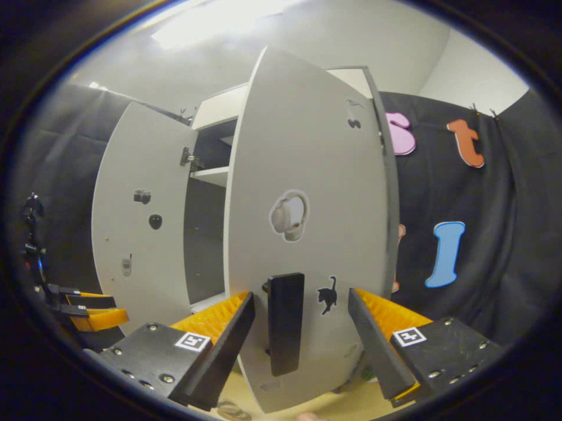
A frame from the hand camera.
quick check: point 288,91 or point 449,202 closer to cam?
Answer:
Point 288,91
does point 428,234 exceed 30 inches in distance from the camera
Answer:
No
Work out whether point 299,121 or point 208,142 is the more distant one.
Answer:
Point 208,142
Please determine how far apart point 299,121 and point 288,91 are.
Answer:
1.9 inches
